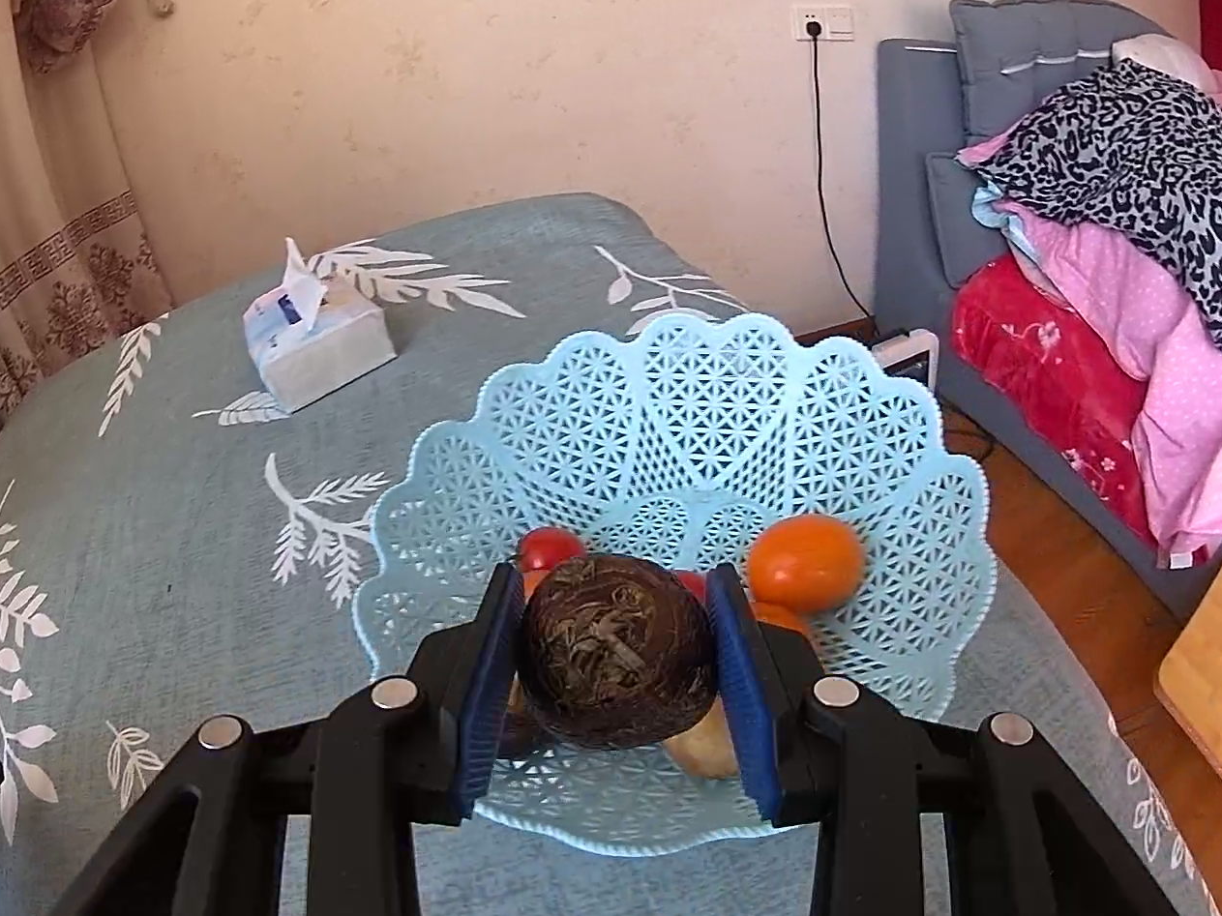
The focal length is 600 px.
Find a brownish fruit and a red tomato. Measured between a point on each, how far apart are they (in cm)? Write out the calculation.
Brownish fruit: at (613, 656), depth ~ 9.7 cm
Red tomato: at (544, 547), depth ~ 22.6 cm
Gap in the image plane ~ 2.7 cm
Depth gap = 22.6 - 9.7 = 12.9 cm
Straight-line distance = sqrt(gap in the image plane**2 + depth gap**2) = sqrt(2.7**2 + 12.9**2) = 13.2 cm
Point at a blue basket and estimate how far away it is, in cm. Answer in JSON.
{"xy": [672, 442], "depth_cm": 27.0}
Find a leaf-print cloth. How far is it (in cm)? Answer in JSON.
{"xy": [183, 600], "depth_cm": 23.9}
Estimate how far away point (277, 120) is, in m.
0.906
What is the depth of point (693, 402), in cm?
26.9
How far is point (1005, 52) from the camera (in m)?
0.969
